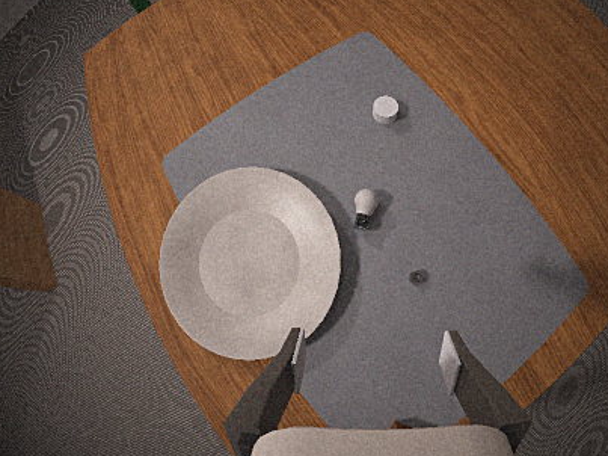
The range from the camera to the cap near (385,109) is 40.3 centimeters.
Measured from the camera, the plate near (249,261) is 40.3 centimeters away.
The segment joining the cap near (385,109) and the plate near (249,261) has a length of 26.1 centimeters.
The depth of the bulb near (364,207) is 37.4 centimeters.
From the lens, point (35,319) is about 151.9 centimeters away.
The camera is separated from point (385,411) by 34.3 centimeters.
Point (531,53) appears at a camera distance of 41.1 centimeters.
